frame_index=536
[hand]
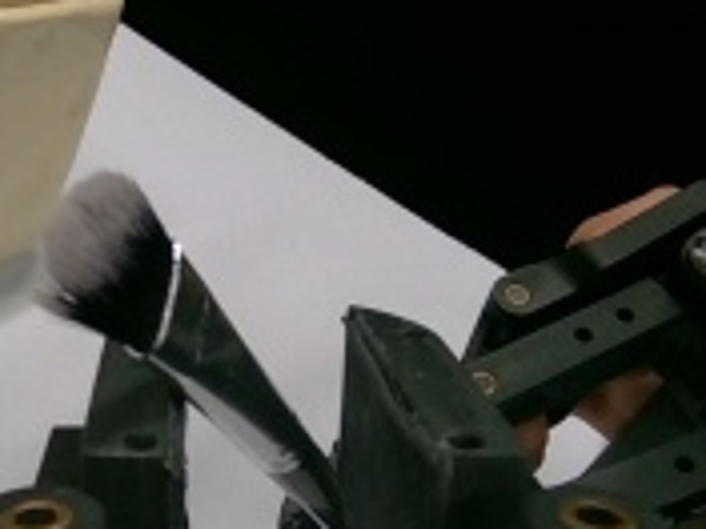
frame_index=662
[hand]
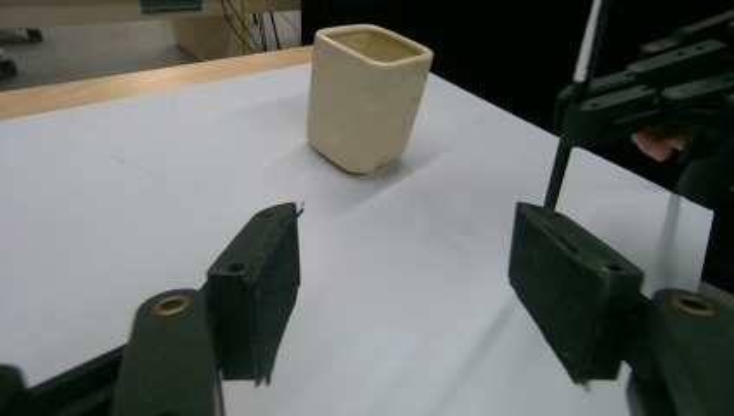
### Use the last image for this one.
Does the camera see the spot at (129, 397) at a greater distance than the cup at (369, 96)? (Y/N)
N

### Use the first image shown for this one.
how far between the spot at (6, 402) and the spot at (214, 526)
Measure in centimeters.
7.8

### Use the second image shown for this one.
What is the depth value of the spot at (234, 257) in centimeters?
7.3

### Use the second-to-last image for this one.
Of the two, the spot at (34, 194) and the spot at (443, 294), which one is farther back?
spot at (443, 294)

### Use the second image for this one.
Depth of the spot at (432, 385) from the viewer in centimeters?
21.4

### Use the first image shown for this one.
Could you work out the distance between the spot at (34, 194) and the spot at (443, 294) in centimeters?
23.3

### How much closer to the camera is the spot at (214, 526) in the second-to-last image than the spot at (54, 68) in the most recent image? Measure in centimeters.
125.9

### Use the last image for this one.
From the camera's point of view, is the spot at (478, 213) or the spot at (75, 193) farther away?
spot at (478, 213)

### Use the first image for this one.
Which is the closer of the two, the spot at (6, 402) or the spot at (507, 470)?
spot at (507, 470)

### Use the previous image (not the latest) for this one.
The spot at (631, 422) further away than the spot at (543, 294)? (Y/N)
Y

